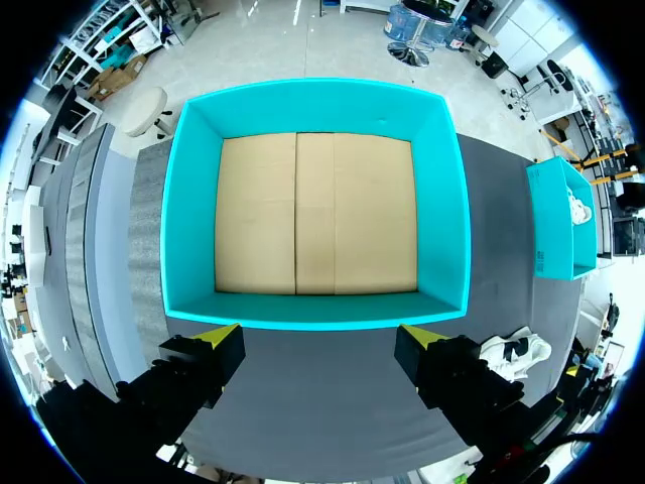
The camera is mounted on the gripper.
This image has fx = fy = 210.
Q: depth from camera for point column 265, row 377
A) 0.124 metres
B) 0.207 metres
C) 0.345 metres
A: C
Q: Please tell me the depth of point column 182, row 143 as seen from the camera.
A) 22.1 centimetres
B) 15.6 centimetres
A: A
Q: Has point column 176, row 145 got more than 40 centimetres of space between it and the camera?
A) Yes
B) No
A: B
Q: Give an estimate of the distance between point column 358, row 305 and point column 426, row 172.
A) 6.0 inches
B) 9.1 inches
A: B
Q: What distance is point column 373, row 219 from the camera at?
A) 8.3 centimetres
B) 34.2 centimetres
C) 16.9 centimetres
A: B
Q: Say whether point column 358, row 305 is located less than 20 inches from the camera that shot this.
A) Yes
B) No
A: A
